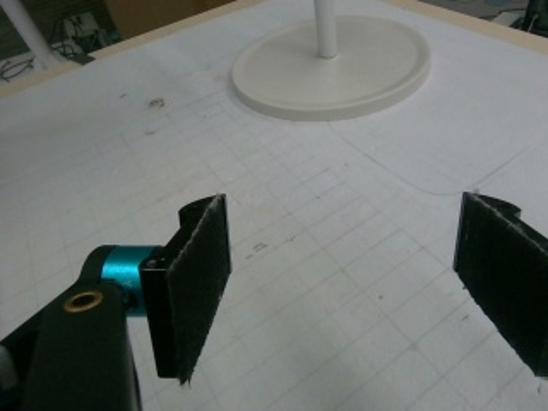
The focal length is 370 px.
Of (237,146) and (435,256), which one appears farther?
(237,146)

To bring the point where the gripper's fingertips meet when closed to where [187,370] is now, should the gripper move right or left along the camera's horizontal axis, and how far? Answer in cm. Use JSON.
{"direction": "left", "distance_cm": 3.6}

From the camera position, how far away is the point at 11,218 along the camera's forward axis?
31.5 cm

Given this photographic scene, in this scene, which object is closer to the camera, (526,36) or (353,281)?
(353,281)

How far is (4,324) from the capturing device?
242 mm

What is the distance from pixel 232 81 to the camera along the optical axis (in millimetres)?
409

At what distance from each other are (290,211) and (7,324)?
0.189 m

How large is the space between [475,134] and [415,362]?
191 millimetres

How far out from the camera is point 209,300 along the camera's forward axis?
0.292 feet

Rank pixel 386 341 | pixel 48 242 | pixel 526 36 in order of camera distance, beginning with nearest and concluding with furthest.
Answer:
pixel 386 341 → pixel 48 242 → pixel 526 36

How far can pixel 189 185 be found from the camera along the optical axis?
300 mm

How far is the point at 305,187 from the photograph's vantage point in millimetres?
275

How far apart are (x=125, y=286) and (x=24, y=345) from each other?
18 mm

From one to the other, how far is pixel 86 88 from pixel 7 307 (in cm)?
30.1

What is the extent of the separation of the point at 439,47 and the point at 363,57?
0.089 m

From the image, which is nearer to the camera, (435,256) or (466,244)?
(466,244)

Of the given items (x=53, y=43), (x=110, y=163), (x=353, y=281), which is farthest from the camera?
(x=53, y=43)

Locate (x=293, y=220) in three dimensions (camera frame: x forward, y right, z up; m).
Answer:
(0.255, 0.014, -0.010)

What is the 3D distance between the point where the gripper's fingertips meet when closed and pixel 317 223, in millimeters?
138

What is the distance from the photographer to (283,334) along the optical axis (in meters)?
0.200

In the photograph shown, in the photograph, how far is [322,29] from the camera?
1.197 ft

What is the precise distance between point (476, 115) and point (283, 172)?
0.168 m

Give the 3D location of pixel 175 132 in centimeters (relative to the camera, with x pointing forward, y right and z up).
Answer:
(35.8, -9.1, 6.8)

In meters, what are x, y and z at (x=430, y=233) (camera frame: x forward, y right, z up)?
(0.225, 0.098, -0.018)

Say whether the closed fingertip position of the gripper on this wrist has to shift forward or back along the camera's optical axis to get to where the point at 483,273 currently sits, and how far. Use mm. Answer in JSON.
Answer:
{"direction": "back", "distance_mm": 24}

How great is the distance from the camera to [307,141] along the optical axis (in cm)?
31.2

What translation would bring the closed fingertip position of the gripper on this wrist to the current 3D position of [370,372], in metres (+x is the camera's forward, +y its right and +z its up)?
(0.066, 0.029, -0.075)
